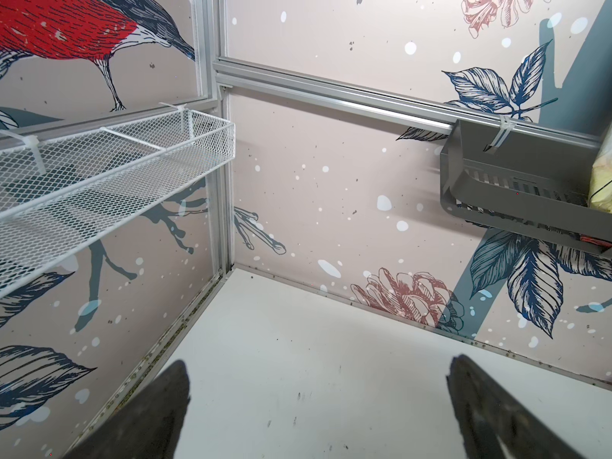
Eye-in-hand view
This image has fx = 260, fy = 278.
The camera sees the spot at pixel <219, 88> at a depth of 459 mm.
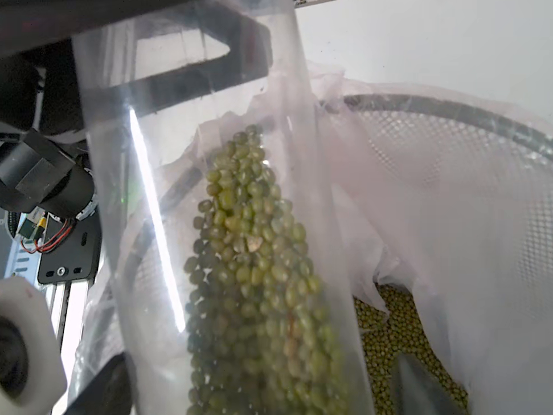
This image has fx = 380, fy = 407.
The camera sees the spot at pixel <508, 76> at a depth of 469 mm.
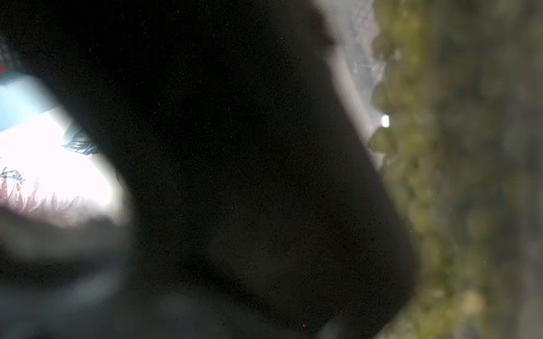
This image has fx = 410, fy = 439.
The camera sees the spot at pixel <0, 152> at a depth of 545 mm.
